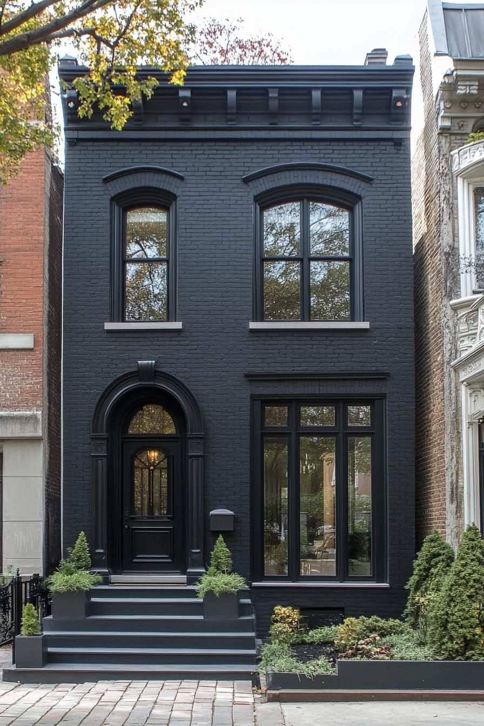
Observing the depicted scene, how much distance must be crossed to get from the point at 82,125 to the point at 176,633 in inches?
324

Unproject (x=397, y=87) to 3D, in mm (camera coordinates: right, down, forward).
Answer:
(2552, -4523, 13570)

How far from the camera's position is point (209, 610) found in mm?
11555

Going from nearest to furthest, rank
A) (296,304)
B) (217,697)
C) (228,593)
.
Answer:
(217,697), (228,593), (296,304)

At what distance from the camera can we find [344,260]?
13.7m

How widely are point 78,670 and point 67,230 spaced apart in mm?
6819

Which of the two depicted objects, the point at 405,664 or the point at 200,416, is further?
the point at 200,416

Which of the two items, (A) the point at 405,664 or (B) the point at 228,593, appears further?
(B) the point at 228,593

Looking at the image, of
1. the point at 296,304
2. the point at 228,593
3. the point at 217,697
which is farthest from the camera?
the point at 296,304

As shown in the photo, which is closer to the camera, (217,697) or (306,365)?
(217,697)

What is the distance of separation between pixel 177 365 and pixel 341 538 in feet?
12.5

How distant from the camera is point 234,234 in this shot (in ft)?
44.5

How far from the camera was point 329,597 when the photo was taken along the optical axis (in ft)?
42.5

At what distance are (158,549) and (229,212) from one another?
5.61m

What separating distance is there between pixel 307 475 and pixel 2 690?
18.3ft

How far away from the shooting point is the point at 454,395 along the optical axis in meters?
12.6

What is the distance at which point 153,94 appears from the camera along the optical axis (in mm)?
13539

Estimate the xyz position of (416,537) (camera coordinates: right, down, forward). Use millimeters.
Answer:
(2964, 2955, 14008)

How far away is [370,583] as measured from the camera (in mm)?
12984

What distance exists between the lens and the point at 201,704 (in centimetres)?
937

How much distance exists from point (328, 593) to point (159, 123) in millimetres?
8116

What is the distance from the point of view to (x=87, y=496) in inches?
516

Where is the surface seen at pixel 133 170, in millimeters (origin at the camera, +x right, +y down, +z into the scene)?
(-1793, -3163, 13602)
